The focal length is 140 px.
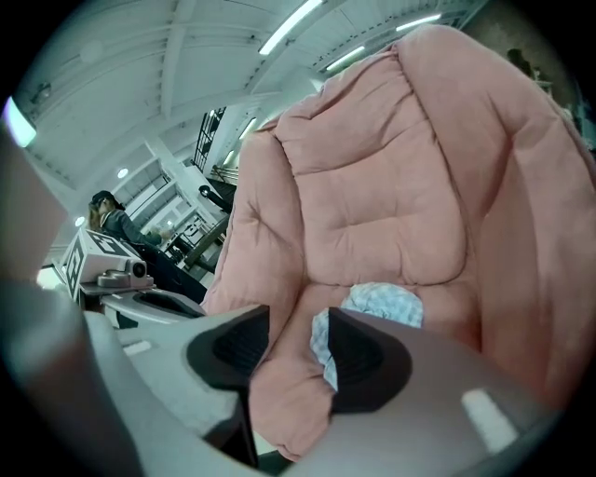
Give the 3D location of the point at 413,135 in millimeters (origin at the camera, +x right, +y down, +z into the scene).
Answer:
(213, -194, 181)

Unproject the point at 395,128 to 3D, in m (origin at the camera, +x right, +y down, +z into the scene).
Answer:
(0.187, -0.217, 0.197)

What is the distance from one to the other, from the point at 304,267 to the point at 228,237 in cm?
22.2

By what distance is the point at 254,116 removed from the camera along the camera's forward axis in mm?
3630

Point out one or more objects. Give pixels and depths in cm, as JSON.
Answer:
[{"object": "cloth", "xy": [383, 301], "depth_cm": 18.7}]

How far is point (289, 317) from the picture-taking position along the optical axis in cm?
30.2

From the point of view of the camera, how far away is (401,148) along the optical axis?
205 mm

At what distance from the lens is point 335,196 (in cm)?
31.7

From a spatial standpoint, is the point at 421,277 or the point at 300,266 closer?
the point at 421,277

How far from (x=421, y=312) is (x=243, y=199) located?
460mm

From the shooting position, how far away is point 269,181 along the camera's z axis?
1.167 feet

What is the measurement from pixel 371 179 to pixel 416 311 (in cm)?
26.4

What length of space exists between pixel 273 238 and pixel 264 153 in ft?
0.819

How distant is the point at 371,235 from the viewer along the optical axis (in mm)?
284

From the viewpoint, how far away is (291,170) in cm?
38.0

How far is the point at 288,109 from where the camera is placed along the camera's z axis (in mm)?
313

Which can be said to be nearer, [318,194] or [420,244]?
[420,244]

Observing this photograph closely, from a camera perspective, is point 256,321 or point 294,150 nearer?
point 256,321
